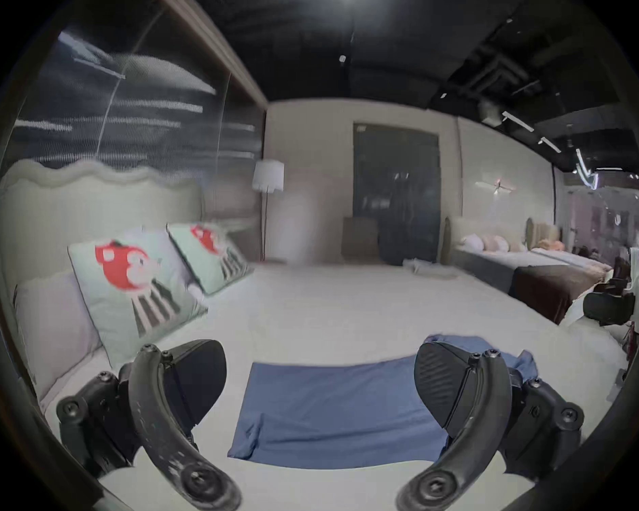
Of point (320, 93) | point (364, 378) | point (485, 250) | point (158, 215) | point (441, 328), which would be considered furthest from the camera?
point (320, 93)

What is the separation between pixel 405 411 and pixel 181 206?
4.966ft

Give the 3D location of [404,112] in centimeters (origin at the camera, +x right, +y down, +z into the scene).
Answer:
(137.6, -233.0, 236.6)

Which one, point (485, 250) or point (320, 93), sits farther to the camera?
point (320, 93)

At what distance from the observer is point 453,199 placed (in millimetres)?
2607

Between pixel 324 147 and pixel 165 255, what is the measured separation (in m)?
2.65

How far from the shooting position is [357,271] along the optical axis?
1196 millimetres

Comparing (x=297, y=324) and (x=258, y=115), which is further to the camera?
(x=258, y=115)

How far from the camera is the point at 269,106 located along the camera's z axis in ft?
8.11

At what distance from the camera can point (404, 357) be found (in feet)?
1.35

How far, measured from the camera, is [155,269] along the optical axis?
1.613 ft

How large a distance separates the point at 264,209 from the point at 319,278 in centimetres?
205.1

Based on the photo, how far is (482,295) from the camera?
0.72m

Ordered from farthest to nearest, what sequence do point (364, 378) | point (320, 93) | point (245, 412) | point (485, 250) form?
point (320, 93) > point (485, 250) > point (364, 378) > point (245, 412)

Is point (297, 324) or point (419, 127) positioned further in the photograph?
point (419, 127)

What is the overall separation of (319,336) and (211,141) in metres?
1.85

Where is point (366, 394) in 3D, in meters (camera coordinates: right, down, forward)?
(0.093, 0.278, 0.315)

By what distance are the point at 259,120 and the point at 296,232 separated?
6.038 feet

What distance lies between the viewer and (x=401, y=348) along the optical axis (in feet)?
1.49

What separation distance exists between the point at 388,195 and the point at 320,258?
4.607ft

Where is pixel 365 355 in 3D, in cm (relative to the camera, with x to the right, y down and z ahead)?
(11.5, 25.3, 43.9)

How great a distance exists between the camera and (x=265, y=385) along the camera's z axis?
1.100 feet

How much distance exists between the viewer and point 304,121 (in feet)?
8.26
